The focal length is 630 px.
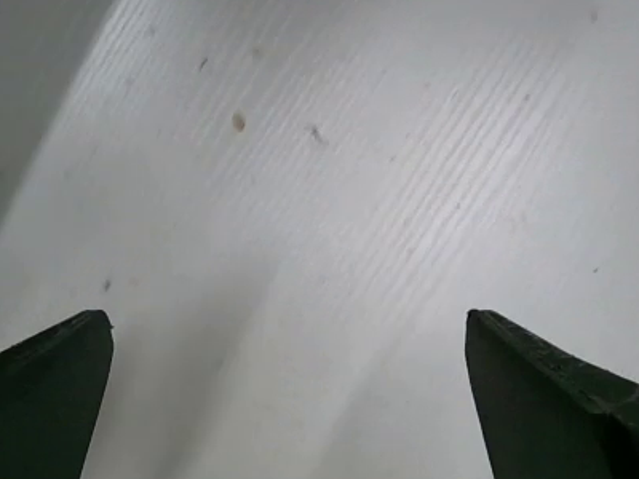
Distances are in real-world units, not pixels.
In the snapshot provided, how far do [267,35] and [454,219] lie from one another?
9.4 cm

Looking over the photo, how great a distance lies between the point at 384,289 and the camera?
0.754 feet

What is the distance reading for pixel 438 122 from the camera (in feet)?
0.755

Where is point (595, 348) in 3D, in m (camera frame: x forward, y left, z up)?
(0.254, -0.112, -0.045)

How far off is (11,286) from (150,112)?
0.072 m

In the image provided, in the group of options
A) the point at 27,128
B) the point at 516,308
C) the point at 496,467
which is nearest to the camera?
the point at 496,467

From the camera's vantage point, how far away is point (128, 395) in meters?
0.210

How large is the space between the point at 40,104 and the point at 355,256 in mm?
116

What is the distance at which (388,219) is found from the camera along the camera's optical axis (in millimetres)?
228

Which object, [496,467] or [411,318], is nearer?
[496,467]

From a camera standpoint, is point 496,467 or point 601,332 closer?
point 496,467

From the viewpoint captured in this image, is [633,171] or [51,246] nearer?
[51,246]

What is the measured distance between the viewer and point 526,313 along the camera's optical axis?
245mm

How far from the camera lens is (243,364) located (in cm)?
21.9

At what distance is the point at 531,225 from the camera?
243mm

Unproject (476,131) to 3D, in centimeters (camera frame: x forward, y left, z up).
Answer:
(23.4, -5.8, 4.0)

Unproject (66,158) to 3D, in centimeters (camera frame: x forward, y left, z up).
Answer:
(20.0, 8.1, 2.6)

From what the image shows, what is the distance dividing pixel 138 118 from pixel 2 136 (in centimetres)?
4.2

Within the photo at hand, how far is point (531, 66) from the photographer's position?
0.779 feet

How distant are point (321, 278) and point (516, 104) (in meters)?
0.099

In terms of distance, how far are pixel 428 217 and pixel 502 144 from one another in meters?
0.040

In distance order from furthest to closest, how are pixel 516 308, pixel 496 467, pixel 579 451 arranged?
1. pixel 516 308
2. pixel 496 467
3. pixel 579 451

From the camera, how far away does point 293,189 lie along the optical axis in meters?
0.218
